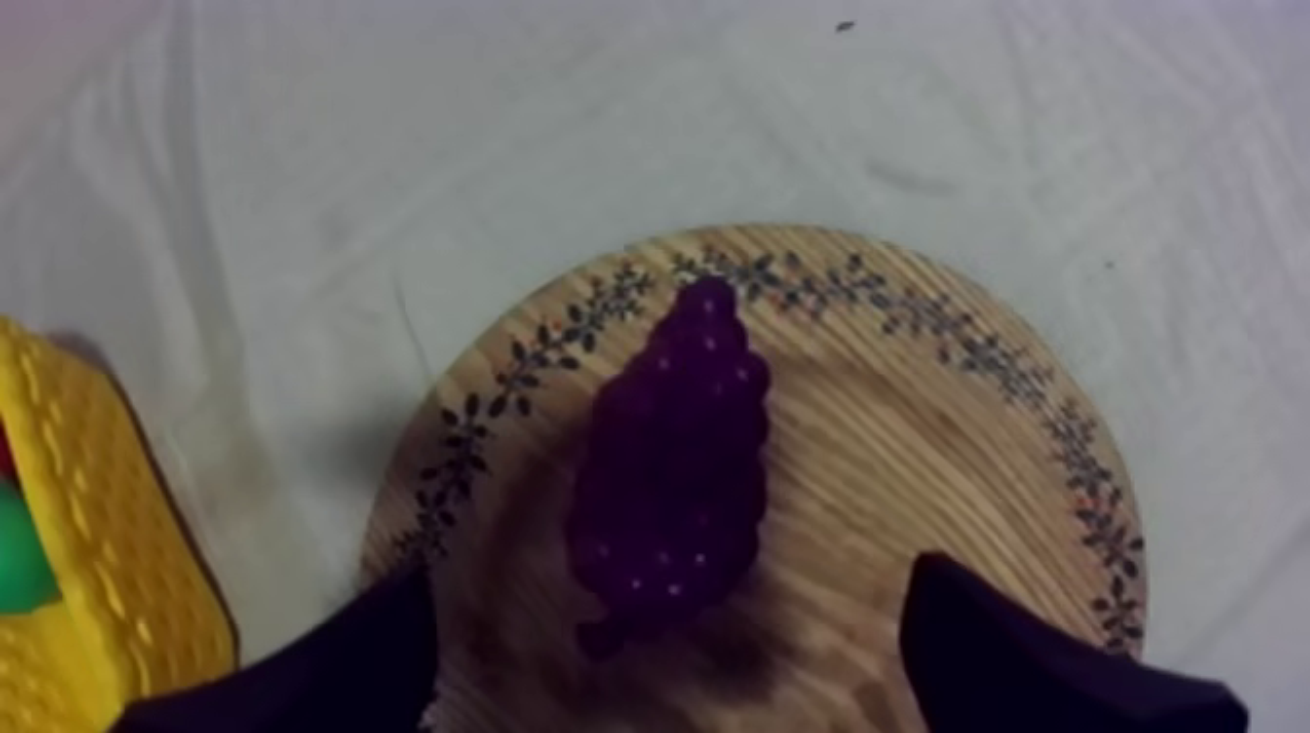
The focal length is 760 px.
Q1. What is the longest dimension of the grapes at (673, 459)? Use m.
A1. 0.150

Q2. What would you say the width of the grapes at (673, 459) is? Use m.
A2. 0.073

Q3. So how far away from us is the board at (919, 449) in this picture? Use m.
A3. 0.280

